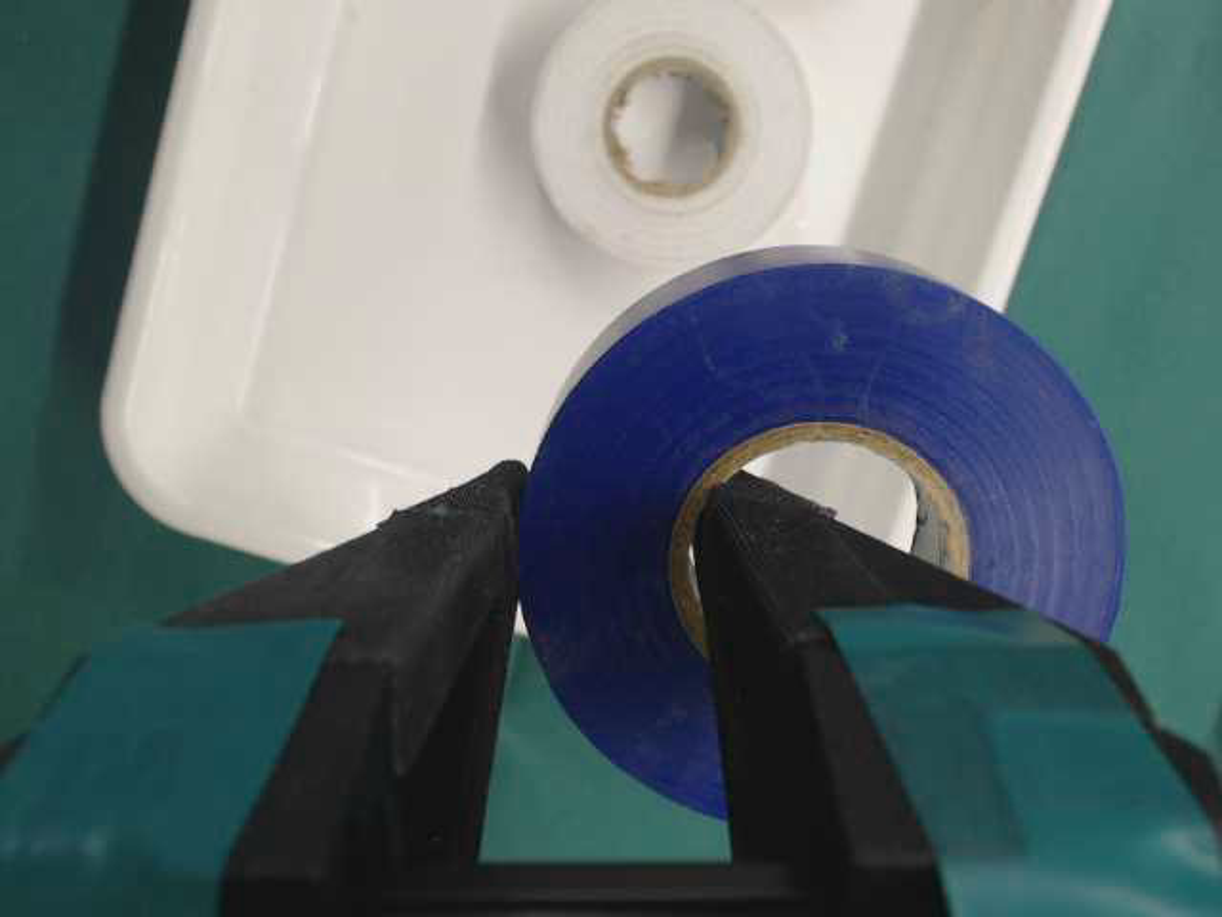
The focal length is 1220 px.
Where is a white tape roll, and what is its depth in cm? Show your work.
Location: (642, 75)
Endpoints: (533, 132), (810, 132)
Size in pixels = 810 − 533 = 277 px
Real size ≈ 7.6 cm
Distance from the camera = focal length × real size / size in pixels = 1220 × 7.6 / 277 = 33.5 cm
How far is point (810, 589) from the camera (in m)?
0.110
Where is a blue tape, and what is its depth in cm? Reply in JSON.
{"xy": [760, 342], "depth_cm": 14.0}
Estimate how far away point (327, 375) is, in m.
0.367
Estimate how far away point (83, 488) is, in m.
0.372
